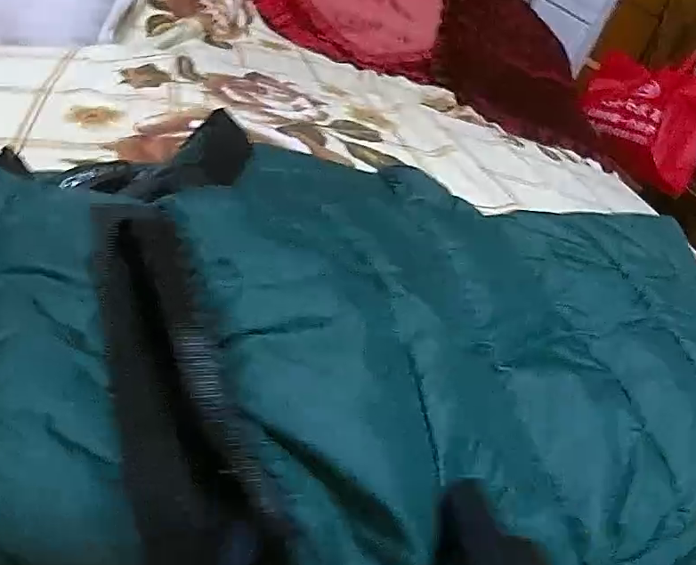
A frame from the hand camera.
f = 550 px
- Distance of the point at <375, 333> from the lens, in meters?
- 0.139 meters
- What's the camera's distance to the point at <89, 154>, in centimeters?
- 31.3 centimeters
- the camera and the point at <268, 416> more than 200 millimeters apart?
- Nope
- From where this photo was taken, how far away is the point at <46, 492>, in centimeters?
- 9.9 centimeters
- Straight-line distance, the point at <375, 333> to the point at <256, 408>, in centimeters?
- 4.0 centimeters
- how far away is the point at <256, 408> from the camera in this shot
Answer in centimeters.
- 11.3 centimeters
